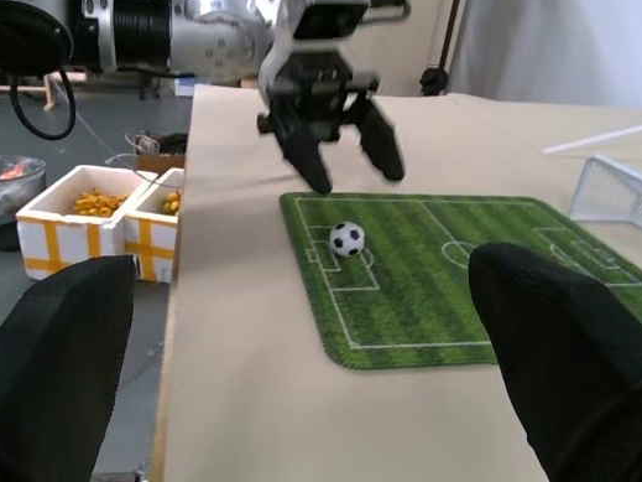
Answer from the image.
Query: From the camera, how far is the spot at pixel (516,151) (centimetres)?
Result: Its depth is about 57.0 centimetres.
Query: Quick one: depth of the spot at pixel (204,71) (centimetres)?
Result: Somewhere near 37.5 centimetres.
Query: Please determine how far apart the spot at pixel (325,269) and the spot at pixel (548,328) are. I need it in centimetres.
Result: I get 22.8 centimetres.
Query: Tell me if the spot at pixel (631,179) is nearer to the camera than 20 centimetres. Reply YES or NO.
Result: NO
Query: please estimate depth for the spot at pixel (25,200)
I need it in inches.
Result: Around 57.2 inches.
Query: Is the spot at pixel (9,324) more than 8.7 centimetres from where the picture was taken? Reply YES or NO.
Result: NO
